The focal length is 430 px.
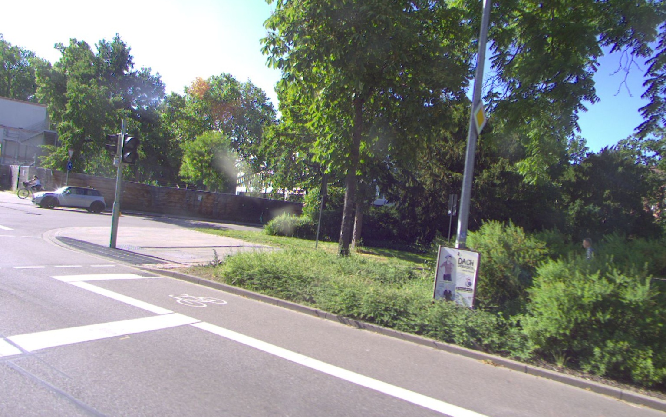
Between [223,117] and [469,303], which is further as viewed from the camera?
[223,117]

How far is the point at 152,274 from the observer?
912 centimetres

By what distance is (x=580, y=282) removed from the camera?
5.69m

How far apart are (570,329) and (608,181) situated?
1400 inches

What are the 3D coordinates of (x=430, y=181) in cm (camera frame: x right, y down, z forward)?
(614, -163, 2709)

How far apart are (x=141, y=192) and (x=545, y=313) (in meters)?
33.8

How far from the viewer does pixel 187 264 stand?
1101 cm

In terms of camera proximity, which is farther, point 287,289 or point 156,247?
point 156,247

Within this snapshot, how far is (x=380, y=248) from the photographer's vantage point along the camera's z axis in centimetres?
2296

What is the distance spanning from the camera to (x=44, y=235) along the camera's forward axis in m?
13.3

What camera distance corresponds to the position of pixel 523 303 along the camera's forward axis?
6.93 meters

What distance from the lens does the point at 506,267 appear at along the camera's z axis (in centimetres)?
724

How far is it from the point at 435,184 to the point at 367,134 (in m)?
15.6

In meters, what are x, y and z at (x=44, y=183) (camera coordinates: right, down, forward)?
(-21.19, -1.72, 31.59)

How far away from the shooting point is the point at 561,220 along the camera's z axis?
24.8 m

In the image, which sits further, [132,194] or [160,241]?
[132,194]

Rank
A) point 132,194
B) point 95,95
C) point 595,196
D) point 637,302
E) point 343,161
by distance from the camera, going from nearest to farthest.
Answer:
point 637,302 → point 343,161 → point 95,95 → point 132,194 → point 595,196

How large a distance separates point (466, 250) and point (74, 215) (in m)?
22.5

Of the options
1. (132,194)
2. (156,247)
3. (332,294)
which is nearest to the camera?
(332,294)

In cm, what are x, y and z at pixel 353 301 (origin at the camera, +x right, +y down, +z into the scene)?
(33, 147, 702)

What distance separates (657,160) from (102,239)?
248ft

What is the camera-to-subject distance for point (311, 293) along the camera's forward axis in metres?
7.59

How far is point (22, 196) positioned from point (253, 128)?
35577 millimetres
